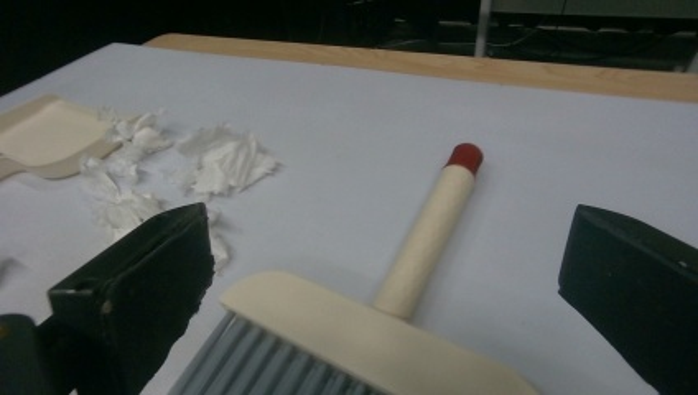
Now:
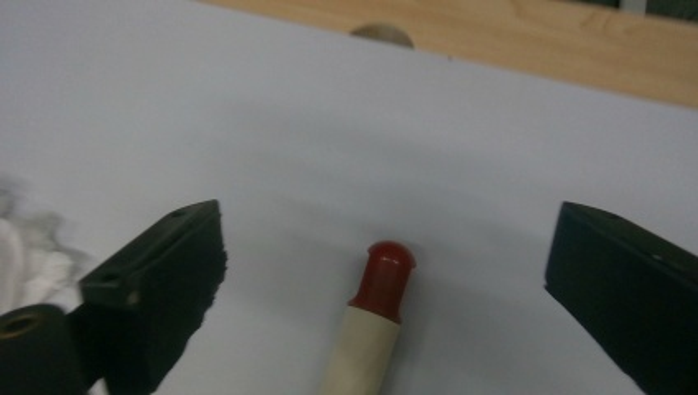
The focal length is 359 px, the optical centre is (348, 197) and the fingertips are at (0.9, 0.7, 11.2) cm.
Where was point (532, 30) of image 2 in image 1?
[559, 79]
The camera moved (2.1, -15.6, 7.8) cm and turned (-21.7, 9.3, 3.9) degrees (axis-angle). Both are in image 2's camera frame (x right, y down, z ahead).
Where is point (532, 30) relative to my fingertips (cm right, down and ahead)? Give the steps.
In image 1: (559, 79)
Lens distortion: small
Corrected for the turn = (559, 79) rotated by (21.7, -9.3, -3.9) degrees = (510, -99)
Disparity in y = -99 - 30 = -129 px
Pixels from centre = -99 - 197 = -296 px
Depth = (focal length * move down - pixels from centre * move ahead) / disparity = (359 * (-15.6) - (-296) * 7.8) / (-129) = (-5600.4 - (-2308.8)) / (-129) = -3291.6 / (-129) = 25.5 cm
Right of the camera: about 13.2 cm
Down from the camera: about -12.0 cm
Offset = (right, down, depth) - fingertips = (13.2, -12.0, 25.5) - (0.9, 0.7, 11.2) = (12.3, -12.7, 14.3) cm
Between the fingers? no
